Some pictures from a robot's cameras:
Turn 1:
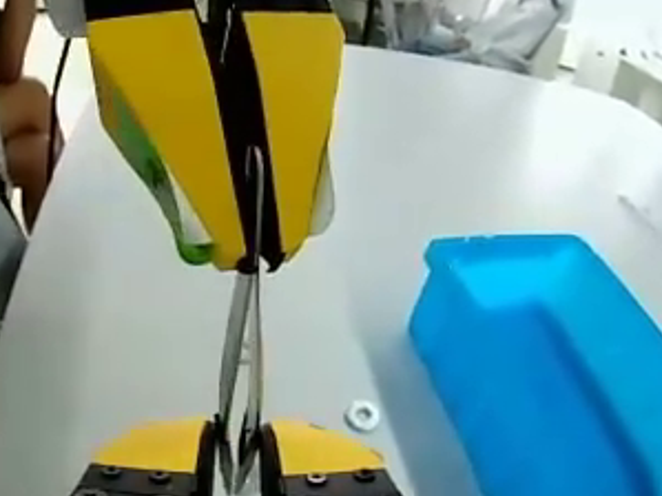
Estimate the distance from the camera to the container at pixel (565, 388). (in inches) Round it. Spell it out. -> nine inches
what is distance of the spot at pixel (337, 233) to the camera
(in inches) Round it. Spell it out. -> twelve inches
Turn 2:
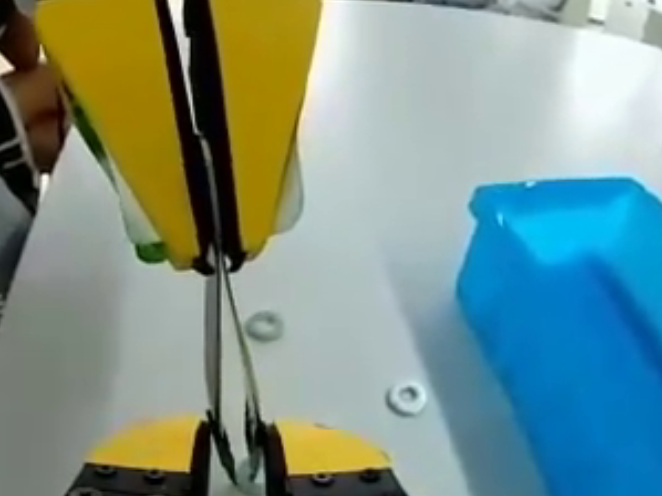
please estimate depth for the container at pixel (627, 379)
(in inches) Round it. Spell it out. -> seven inches
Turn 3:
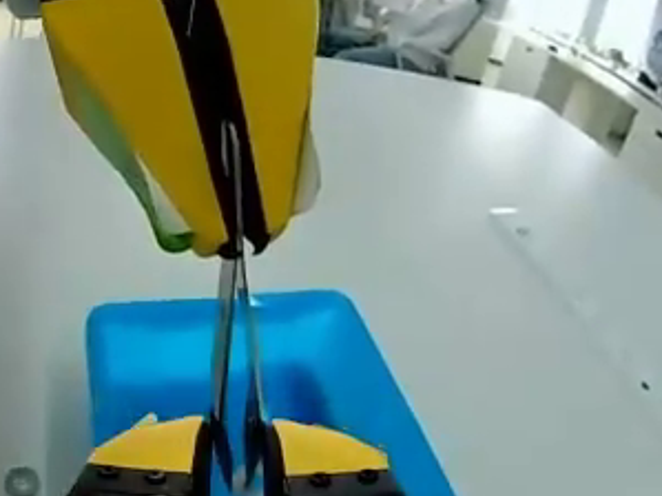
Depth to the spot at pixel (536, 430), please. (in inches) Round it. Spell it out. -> ten inches
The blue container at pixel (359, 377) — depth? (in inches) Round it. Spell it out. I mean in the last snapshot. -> eight inches
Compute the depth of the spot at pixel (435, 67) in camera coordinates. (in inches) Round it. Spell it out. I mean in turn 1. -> twenty-nine inches
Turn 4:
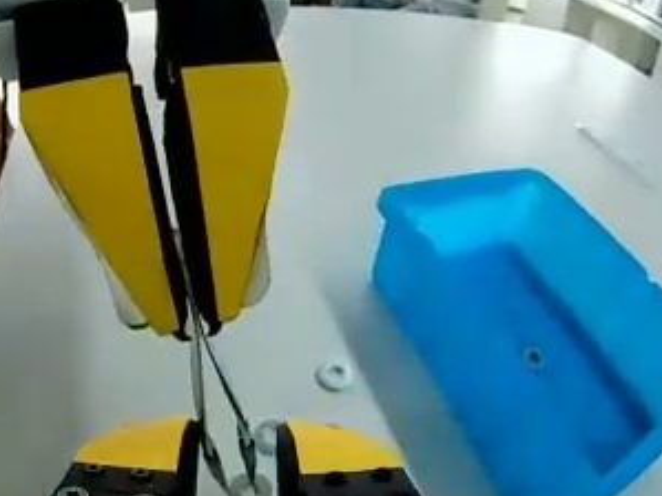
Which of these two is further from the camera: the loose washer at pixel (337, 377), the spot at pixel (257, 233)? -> the loose washer at pixel (337, 377)
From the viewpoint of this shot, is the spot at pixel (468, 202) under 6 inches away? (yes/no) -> no
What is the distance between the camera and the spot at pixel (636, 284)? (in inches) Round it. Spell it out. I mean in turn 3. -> eighteen inches
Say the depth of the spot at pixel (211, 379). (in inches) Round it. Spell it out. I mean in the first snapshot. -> eight inches
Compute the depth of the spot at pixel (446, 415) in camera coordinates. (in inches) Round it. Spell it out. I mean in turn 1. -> eight inches
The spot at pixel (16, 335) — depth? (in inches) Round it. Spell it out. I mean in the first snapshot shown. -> seven inches
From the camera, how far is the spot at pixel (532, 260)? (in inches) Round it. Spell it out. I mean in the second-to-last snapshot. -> sixteen inches
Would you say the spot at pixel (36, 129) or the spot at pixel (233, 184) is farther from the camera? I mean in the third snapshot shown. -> the spot at pixel (36, 129)
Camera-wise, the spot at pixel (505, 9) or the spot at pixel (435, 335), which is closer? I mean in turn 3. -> the spot at pixel (435, 335)
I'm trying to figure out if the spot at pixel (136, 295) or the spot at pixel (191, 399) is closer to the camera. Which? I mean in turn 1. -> the spot at pixel (191, 399)
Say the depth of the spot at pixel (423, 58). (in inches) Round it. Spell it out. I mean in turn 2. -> nineteen inches
